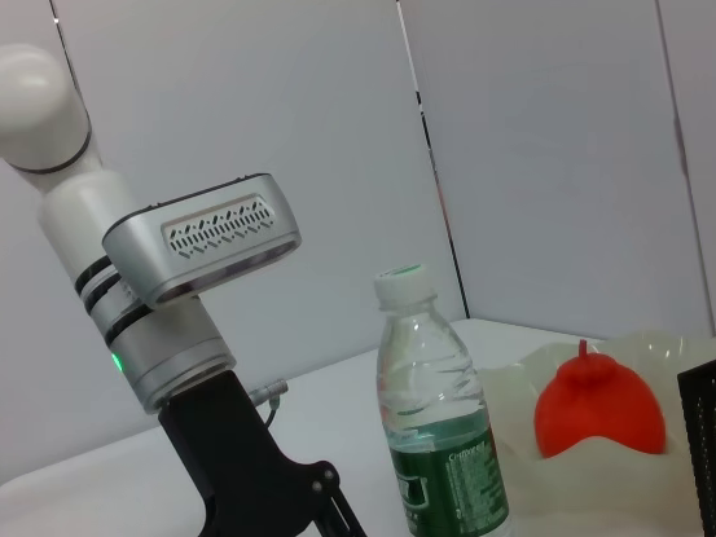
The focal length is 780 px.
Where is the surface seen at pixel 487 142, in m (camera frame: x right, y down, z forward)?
(0.148, -0.144, 0.903)

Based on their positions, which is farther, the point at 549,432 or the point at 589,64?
the point at 589,64

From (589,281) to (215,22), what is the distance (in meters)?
0.505

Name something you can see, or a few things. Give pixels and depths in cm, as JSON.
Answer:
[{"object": "bottle", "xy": [444, 470], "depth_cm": 42.0}]

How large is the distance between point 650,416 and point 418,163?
21.84 inches

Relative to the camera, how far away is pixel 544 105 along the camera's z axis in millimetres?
802

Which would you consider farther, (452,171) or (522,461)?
(452,171)

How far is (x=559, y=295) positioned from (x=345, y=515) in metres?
0.527

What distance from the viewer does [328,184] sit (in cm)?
96.7

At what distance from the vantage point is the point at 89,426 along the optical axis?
86.9 cm

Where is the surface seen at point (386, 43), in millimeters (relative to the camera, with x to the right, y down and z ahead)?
(35, -280, 982)

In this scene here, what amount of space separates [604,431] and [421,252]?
1.745ft

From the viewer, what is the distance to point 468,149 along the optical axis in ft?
3.087

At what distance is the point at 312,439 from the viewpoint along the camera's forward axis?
2.387 ft

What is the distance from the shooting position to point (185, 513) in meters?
0.626

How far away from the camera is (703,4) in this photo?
0.609 meters

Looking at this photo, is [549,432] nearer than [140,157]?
Yes

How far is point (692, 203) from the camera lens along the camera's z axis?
675 millimetres
